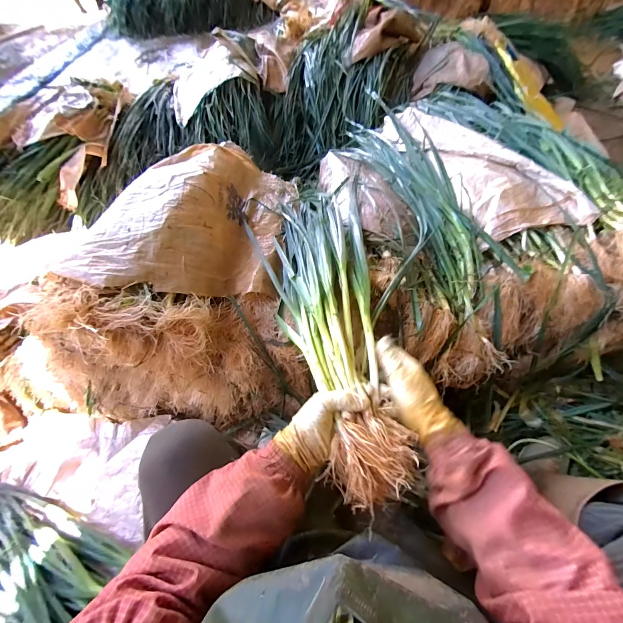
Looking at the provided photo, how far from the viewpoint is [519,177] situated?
61.2cm

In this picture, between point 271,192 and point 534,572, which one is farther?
point 271,192

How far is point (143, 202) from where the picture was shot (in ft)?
2.11

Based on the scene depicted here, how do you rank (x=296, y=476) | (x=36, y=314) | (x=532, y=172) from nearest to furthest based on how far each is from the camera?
1. (x=296, y=476)
2. (x=36, y=314)
3. (x=532, y=172)

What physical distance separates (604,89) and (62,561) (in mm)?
2940

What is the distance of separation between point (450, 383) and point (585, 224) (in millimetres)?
393

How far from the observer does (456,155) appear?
2.142 ft

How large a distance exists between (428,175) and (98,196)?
1.34 m

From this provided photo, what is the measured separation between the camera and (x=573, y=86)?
147.6 cm

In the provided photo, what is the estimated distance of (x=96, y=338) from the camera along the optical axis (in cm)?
47.6

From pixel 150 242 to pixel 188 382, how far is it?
0.961 ft

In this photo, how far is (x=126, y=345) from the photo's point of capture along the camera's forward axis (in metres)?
0.54

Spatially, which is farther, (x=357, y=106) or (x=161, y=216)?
(x=357, y=106)

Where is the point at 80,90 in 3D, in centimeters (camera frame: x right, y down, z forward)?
(-107.1, -102.1, 134.8)

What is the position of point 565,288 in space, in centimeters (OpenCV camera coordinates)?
(46.5, -4.3, 53.4)

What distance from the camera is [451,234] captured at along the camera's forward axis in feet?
2.01

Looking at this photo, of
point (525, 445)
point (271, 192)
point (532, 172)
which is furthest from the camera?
point (271, 192)

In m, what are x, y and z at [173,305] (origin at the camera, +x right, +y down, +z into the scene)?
(-0.258, -0.011, 0.544)

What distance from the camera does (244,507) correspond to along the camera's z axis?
0.30 m

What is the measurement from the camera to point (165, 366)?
22.67 inches

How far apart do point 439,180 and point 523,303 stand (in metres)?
0.32

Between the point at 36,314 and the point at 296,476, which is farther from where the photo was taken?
the point at 36,314

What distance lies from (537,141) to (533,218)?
0.24 metres
